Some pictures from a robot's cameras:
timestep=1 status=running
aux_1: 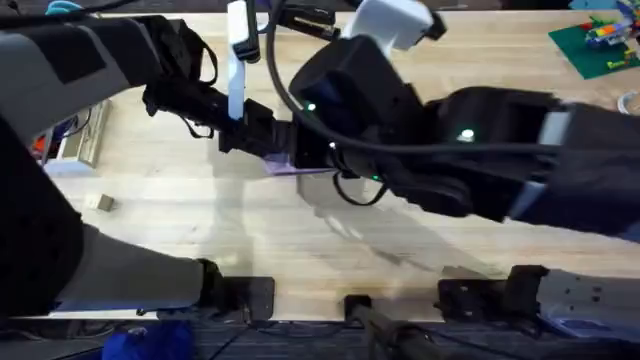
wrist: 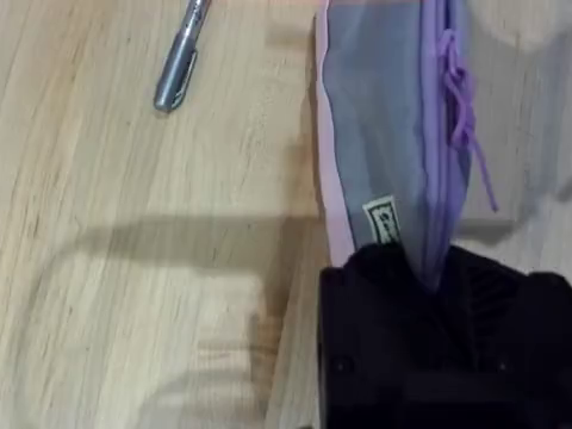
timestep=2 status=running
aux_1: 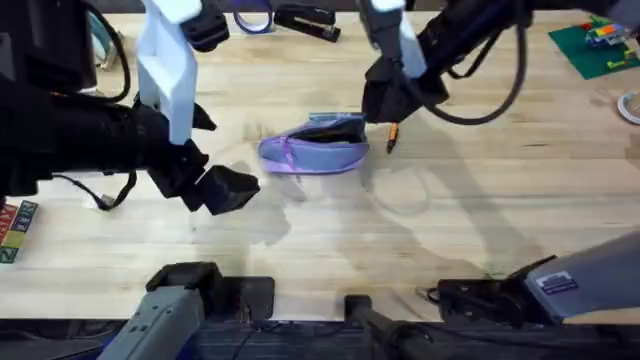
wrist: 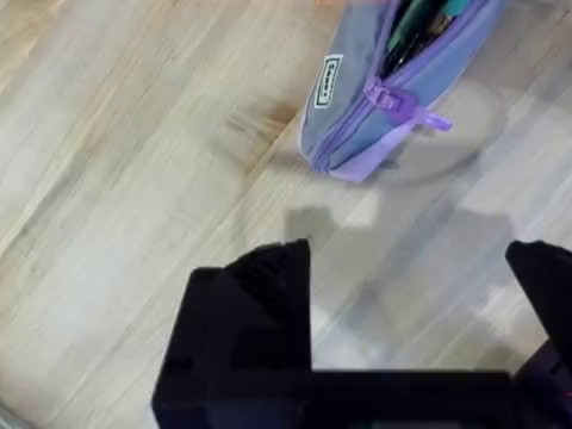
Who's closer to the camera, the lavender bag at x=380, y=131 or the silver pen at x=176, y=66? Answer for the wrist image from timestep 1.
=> the lavender bag
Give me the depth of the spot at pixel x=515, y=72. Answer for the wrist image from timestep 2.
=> 347 millimeters
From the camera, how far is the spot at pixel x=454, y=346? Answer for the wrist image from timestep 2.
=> 369 millimeters
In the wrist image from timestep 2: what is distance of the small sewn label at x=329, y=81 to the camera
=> 315 millimeters
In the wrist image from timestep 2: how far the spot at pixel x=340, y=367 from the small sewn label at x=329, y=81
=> 246 millimeters
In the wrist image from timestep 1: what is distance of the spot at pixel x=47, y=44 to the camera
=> 263 millimeters
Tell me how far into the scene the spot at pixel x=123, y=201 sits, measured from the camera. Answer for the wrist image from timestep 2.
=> 409 millimeters
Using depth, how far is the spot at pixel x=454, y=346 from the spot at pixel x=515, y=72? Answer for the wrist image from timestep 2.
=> 236 millimeters
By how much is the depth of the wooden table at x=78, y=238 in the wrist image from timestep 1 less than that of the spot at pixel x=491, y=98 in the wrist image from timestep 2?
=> 100 millimeters
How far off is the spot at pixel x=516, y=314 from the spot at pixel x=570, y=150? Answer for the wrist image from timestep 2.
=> 143 millimeters
